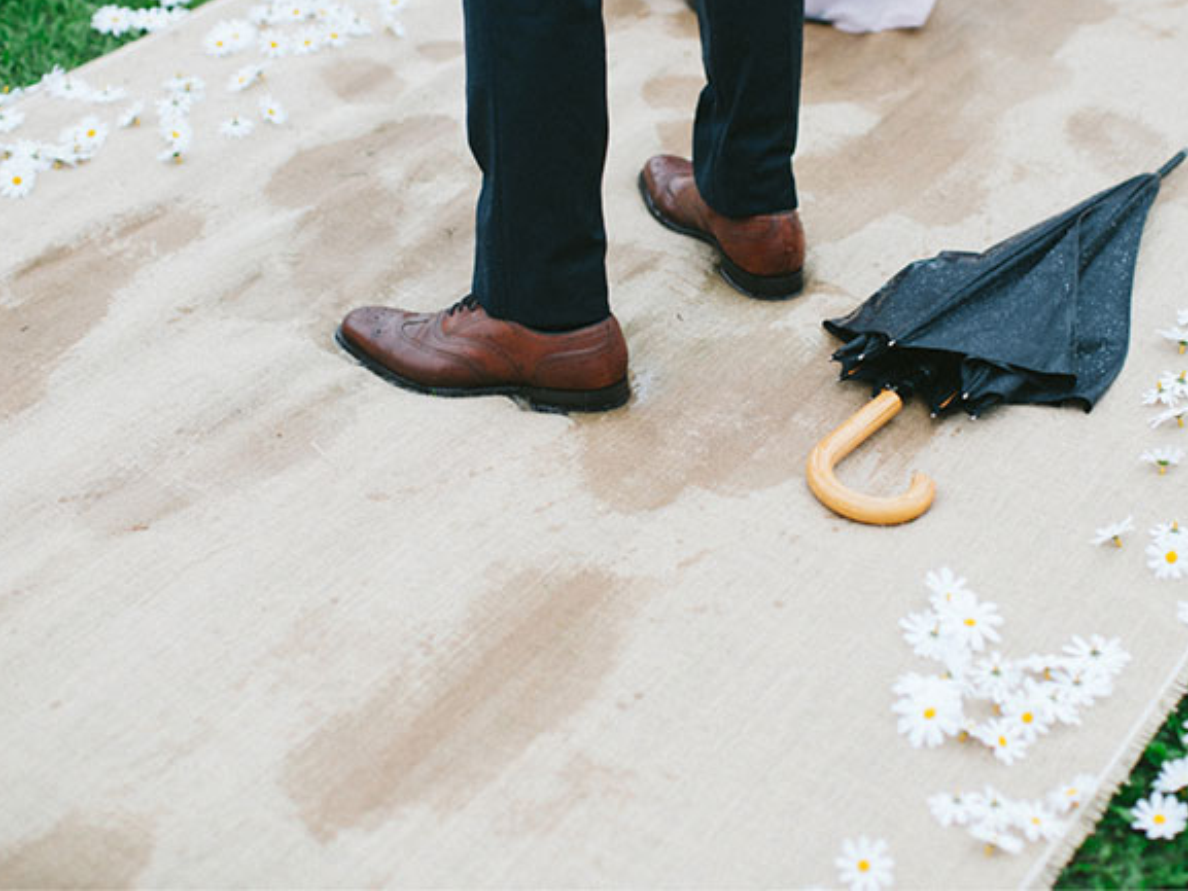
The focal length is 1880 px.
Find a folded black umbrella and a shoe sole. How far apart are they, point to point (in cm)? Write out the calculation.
Folded black umbrella: pixel (991, 332), depth ≈ 191.9 cm
Shoe sole: pixel (513, 391), depth ≈ 192.6 cm
Gap in the image plane ≈ 49.3 cm
Depth gap = 192.6 − 191.9 = 0.7 cm
Distance = √(gap in the image plane² + depth gap²) = √(49.3² + 0.7²) = 49.3 cm
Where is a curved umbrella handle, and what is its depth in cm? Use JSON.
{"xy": [843, 449], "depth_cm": 184.0}
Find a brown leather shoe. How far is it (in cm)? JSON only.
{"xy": [491, 357], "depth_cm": 189.6}
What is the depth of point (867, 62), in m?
2.521
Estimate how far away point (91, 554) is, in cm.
176.2
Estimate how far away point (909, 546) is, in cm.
177.0
